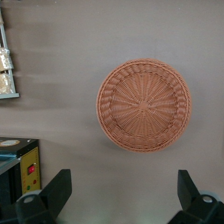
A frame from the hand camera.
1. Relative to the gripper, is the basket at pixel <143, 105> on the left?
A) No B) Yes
A) No
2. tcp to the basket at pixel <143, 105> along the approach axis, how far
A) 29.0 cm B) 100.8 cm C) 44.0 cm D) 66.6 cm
C) 44.0 cm
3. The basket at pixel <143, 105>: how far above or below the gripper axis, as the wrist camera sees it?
1.0 cm up
